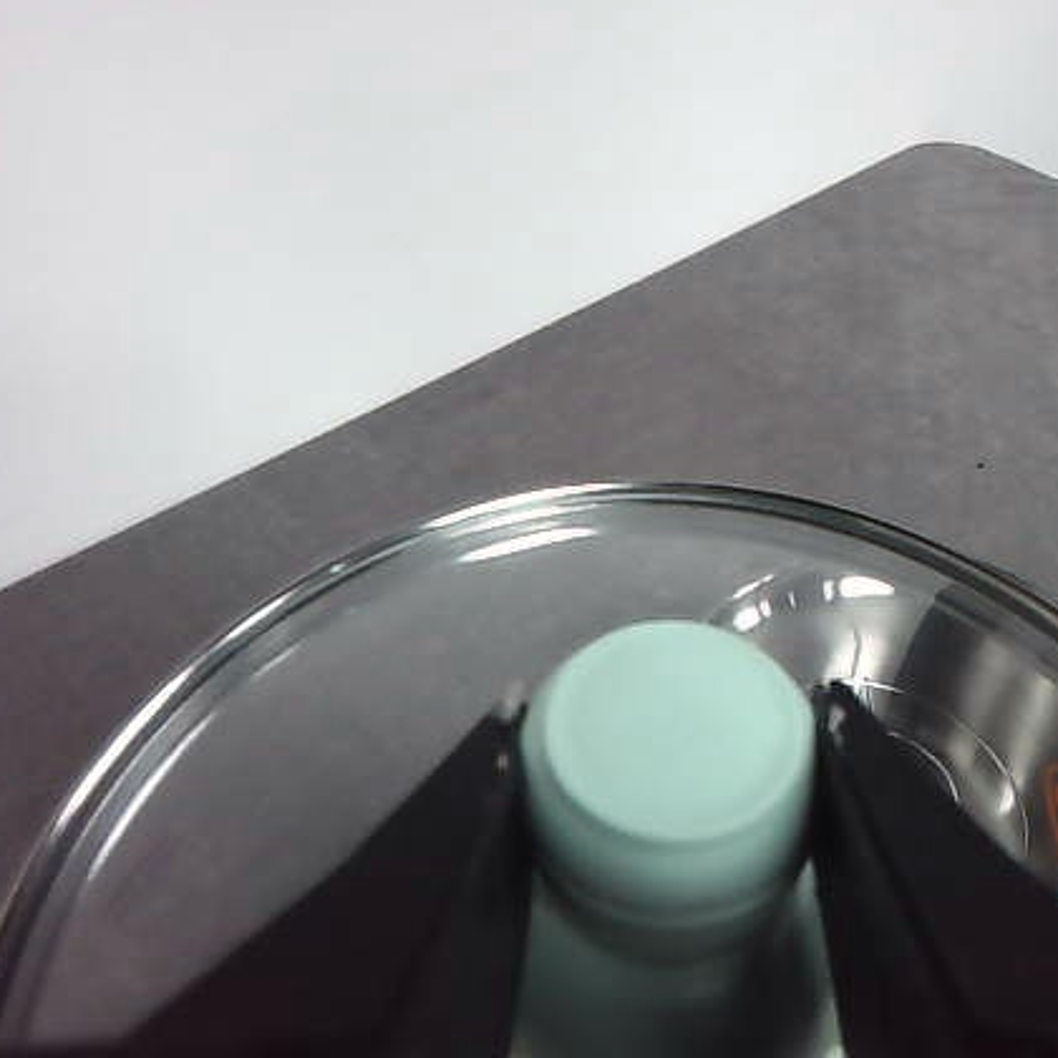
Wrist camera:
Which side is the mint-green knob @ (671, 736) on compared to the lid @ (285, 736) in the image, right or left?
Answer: Right
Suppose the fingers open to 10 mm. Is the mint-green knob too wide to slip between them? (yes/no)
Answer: Yes
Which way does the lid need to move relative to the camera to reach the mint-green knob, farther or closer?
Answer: Closer
